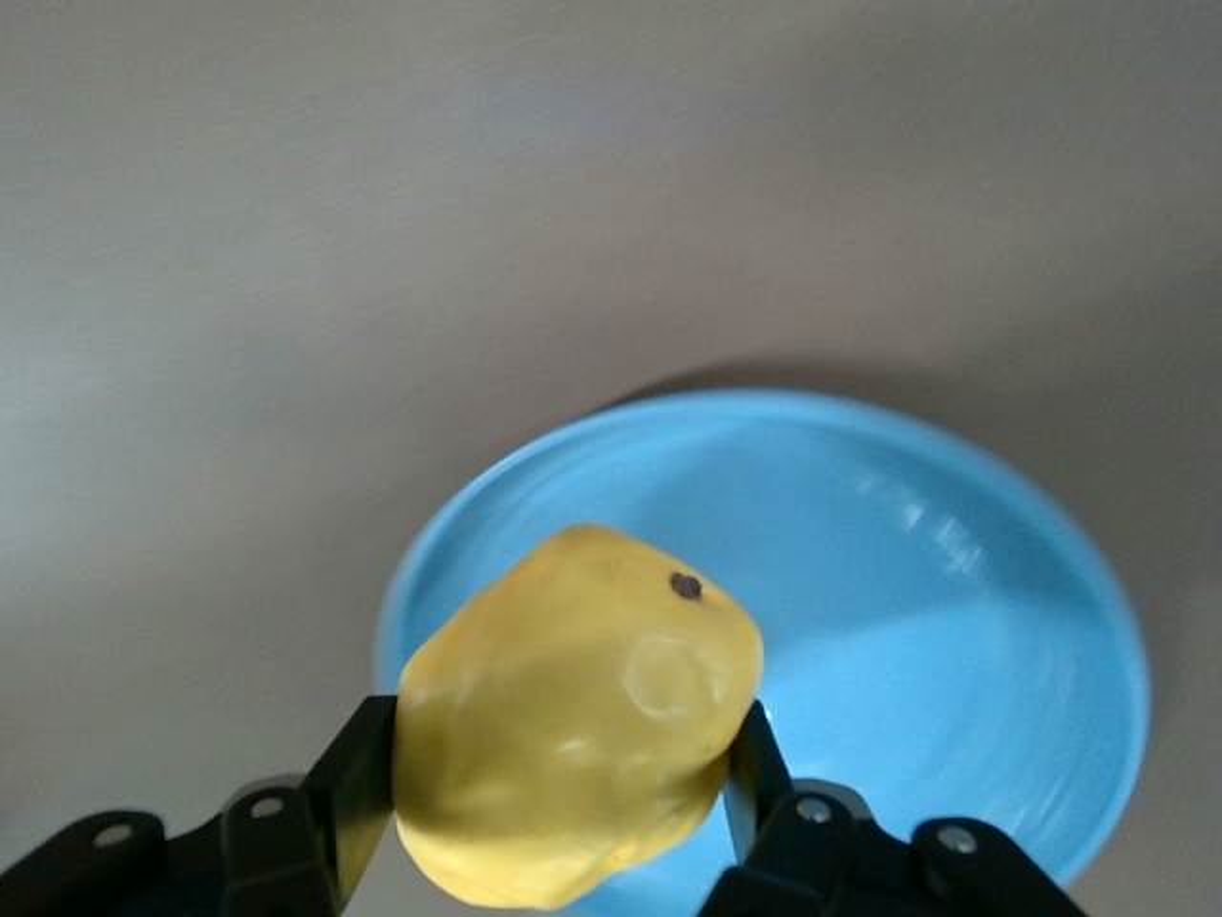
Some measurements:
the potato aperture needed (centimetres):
8
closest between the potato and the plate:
potato
